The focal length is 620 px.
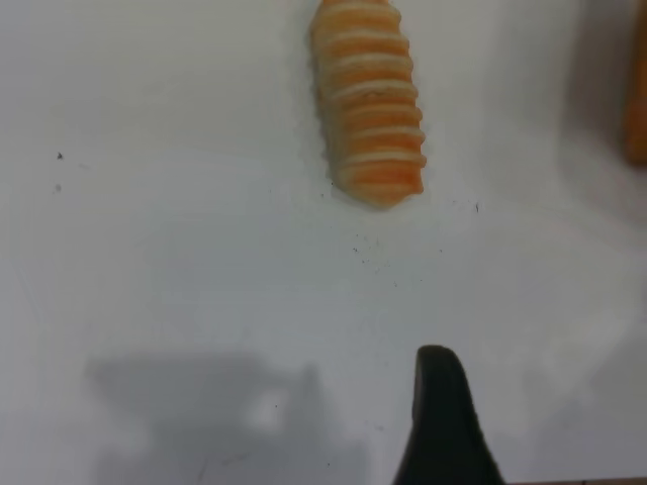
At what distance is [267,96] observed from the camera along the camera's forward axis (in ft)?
1.372

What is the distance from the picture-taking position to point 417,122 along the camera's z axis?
39.7cm

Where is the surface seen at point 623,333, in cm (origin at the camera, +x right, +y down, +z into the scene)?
(20.2, 5.8, 43.2)

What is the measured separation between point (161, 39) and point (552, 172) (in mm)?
285

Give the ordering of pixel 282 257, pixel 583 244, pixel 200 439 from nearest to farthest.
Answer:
pixel 200 439 → pixel 282 257 → pixel 583 244

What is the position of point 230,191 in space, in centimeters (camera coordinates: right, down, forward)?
(-6.4, -3.8, 40.1)

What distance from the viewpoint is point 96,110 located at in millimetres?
395

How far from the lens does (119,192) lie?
0.388 meters

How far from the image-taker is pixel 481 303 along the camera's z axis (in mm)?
417

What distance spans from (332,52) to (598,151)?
0.692ft

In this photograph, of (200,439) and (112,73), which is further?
(112,73)

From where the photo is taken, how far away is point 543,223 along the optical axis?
1.435 feet

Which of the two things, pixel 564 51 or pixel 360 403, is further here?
pixel 564 51

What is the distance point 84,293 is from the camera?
372mm

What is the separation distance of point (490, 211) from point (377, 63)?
0.129 meters

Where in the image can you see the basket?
(637, 101)

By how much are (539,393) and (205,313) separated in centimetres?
22.4

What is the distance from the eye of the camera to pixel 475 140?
0.440 metres
